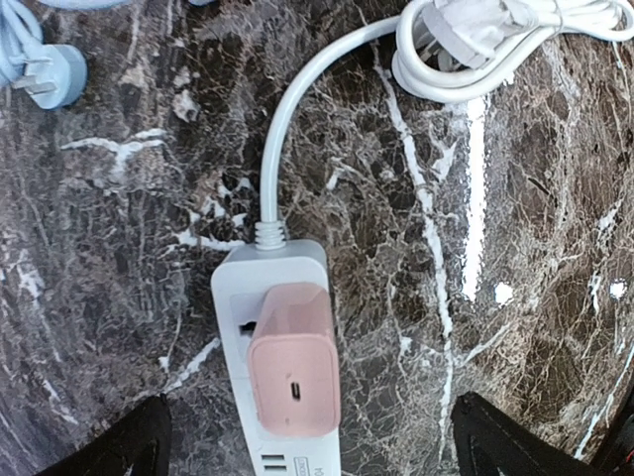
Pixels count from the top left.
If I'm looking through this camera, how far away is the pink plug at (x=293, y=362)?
~9.6 centimetres
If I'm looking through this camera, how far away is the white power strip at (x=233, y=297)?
~13.9 centimetres
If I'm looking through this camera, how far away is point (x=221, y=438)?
~19.3 centimetres
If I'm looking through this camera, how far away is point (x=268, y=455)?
~15.8 centimetres
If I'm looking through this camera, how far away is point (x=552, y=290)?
~16.5 centimetres
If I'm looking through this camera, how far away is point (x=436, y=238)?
~16.2 centimetres
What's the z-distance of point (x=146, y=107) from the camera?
~15.2 centimetres
